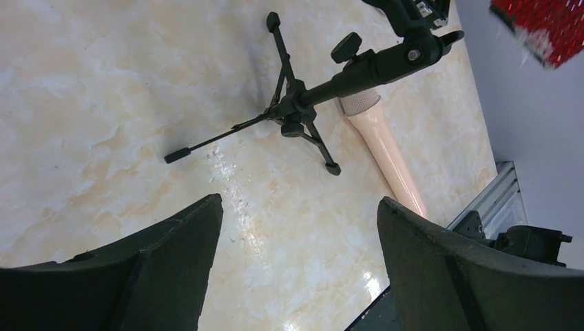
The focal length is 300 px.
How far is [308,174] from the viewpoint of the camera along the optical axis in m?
0.35

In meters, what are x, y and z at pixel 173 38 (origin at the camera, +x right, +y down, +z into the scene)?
(-0.115, -0.119, 0.276)

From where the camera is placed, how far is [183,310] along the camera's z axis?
0.10m

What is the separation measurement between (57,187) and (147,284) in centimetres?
20.2

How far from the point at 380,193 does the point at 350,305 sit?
15.5 centimetres

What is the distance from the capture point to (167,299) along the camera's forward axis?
0.295 feet

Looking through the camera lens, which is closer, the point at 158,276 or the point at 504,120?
the point at 158,276

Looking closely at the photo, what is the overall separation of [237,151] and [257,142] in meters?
0.03

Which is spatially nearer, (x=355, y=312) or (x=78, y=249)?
(x=78, y=249)

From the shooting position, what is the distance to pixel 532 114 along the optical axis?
612 millimetres

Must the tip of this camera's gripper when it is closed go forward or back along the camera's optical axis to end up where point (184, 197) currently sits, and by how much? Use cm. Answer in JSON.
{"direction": "forward", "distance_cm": 12.4}

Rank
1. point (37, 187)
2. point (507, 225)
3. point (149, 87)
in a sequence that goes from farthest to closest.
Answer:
point (507, 225), point (149, 87), point (37, 187)

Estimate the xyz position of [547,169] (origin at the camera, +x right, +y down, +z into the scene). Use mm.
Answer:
(540, 9, 632)

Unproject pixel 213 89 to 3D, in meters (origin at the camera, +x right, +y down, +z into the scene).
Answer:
(-0.082, -0.075, 0.295)

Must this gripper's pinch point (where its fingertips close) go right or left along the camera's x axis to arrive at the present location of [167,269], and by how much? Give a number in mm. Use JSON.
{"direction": "left", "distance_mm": 39}

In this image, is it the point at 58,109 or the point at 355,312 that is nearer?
the point at 58,109

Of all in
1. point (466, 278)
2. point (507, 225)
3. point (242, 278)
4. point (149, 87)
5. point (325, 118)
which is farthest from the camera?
point (507, 225)

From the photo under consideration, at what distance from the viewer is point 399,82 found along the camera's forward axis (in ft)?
1.52

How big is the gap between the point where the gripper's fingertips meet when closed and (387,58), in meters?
0.10

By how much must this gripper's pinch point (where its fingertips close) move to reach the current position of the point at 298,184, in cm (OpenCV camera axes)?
(0.2, 0.3, 19.7)

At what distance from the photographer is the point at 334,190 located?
375mm

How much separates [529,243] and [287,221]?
1.119 feet

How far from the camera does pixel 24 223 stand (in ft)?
0.69

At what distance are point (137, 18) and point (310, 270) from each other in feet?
1.02

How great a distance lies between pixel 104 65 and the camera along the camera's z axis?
0.24m

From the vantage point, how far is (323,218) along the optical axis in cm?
36.3

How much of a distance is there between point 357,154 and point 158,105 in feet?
0.82
